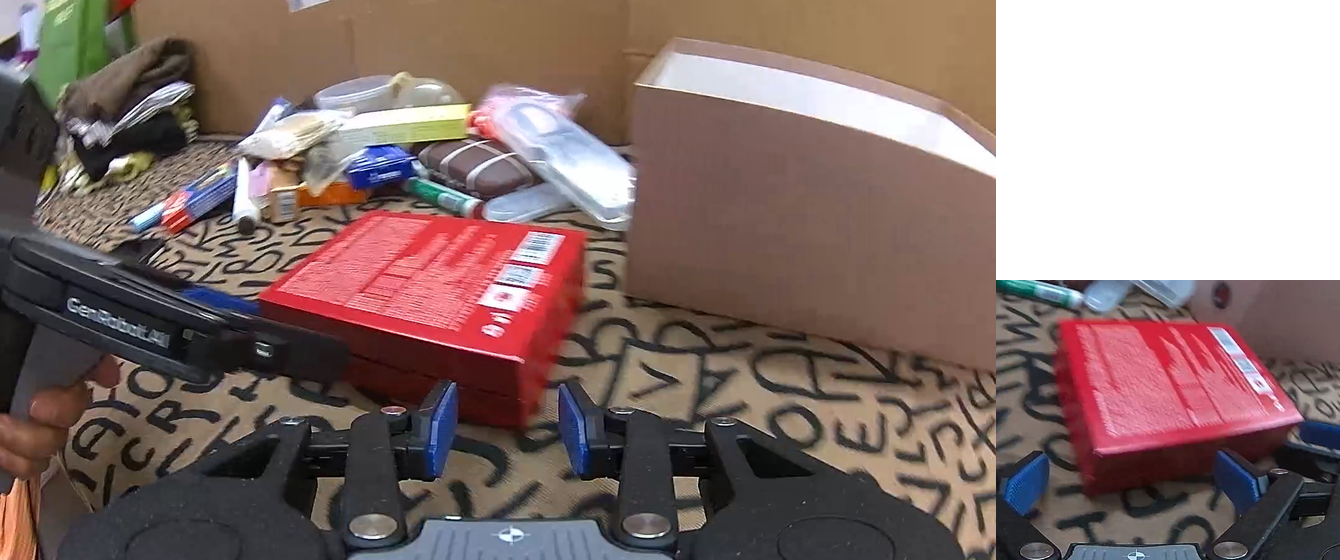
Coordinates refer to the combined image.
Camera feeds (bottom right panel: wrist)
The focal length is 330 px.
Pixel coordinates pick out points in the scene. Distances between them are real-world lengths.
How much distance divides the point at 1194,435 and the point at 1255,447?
2.14 inches

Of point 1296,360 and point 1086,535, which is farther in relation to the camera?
point 1296,360

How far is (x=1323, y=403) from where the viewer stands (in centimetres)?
32.0

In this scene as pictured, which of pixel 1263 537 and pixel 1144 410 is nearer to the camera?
pixel 1263 537

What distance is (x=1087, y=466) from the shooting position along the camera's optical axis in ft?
0.51

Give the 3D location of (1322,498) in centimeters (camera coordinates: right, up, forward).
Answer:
(4.7, -2.5, 9.1)

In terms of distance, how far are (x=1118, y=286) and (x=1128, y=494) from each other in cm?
21.8

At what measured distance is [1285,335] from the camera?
1.026ft

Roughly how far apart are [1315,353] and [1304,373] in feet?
0.13

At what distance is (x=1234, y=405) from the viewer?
188 mm

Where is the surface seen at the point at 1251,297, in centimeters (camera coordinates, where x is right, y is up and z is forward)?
(7.2, 10.0, 25.7)

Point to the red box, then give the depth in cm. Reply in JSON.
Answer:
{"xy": [1173, 395], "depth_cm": 17.8}

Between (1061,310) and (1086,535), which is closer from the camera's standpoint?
(1086,535)

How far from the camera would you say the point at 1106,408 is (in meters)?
0.16

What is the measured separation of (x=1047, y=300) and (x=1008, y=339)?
0.07 metres

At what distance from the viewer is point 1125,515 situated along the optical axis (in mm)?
168

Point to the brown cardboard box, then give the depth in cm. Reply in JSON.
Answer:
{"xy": [1274, 289], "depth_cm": 25.4}

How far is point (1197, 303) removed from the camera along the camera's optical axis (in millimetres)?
326

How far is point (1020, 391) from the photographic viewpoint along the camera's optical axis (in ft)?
0.64
